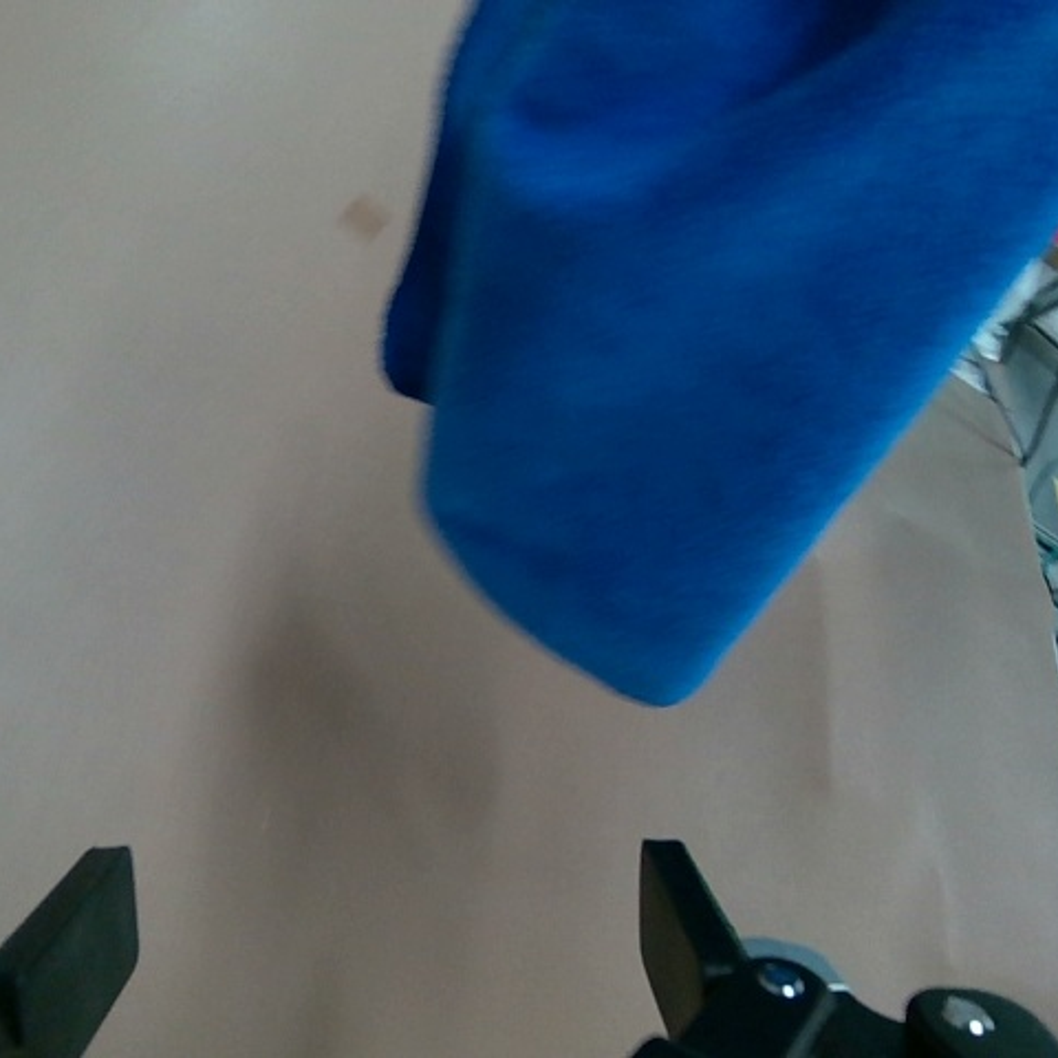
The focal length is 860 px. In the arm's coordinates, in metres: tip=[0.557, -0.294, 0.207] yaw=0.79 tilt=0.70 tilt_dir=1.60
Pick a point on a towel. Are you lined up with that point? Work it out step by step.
Towel: at (719, 232)
Where the gripper would land if lowered vertically: (152, 883)
Gap right in the image: about 0.050 m
Gap up in the image: about 0.128 m
Image right, in the arm's axes = (cos(yaw), sin(yaw)) = (cos(0.79), sin(0.79)) = (0.704, 0.710)
Image up, in the arm's axes = (-sin(yaw), cos(yaw)) = (-0.710, 0.704)
Move = gap right * image right + gap up * image up = 0.050 * (0.704, 0.710) + 0.128 * (-0.710, 0.704) = (-0.056, 0.126) m
New position = tip + move = (0.557, -0.294) + (-0.056, 0.126) = (0.501, -0.168) m
Length of the move = sqrt((-0.056)^2 + 0.126^2) = 0.138 m
Lined up (within 0.02 m)? 0.138 >= 0.02, so no
